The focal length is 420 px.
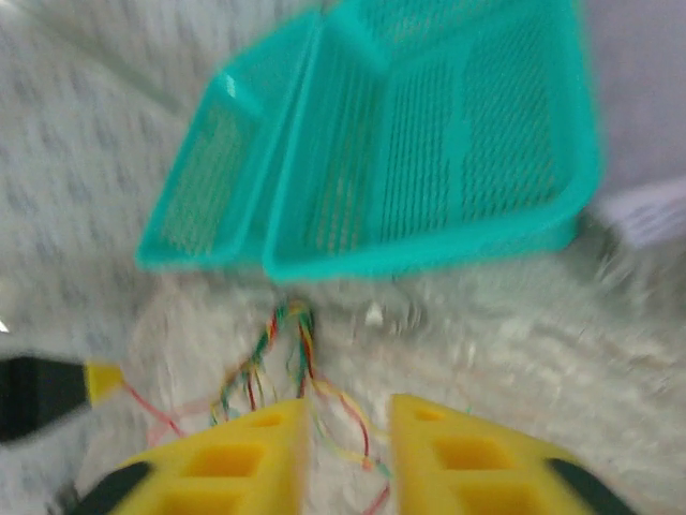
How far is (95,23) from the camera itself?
2.293 ft

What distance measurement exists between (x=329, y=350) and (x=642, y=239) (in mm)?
276

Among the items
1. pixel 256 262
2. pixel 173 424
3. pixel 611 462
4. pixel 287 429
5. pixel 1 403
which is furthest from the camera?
pixel 173 424

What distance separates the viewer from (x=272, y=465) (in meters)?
0.064

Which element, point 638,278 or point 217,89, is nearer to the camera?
point 638,278

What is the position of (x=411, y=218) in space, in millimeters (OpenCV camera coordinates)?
(65, -39, 411)

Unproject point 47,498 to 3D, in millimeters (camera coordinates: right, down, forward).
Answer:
(-481, 389, 673)

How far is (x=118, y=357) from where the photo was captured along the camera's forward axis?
76.6 centimetres

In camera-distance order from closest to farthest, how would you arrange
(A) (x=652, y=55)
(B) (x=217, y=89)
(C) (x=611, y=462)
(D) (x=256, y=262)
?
(C) (x=611, y=462) → (A) (x=652, y=55) → (D) (x=256, y=262) → (B) (x=217, y=89)

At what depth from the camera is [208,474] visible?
0.235ft

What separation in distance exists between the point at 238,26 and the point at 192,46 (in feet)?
0.372

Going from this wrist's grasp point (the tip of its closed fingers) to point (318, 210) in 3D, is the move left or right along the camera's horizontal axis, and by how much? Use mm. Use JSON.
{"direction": "left", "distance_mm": 26}

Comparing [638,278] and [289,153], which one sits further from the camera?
[289,153]

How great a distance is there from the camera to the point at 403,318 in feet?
1.235

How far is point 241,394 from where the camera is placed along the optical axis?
478 mm

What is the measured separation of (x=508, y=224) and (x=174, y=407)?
505 millimetres

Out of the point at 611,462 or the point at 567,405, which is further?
the point at 567,405

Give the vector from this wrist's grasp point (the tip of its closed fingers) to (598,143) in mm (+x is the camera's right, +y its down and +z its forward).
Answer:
(129, -94, 120)

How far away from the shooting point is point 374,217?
0.442m

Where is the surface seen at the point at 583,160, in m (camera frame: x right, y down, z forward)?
(0.123, -0.050, 0.214)

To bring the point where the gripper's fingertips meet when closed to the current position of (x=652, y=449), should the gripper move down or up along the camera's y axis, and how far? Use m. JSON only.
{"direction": "down", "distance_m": 0.072}

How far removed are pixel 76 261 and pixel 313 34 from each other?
1.840 feet

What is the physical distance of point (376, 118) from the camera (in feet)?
1.637

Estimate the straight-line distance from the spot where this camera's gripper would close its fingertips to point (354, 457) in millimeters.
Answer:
290

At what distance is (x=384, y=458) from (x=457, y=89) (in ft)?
1.207

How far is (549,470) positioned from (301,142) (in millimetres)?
391

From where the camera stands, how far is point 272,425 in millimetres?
77
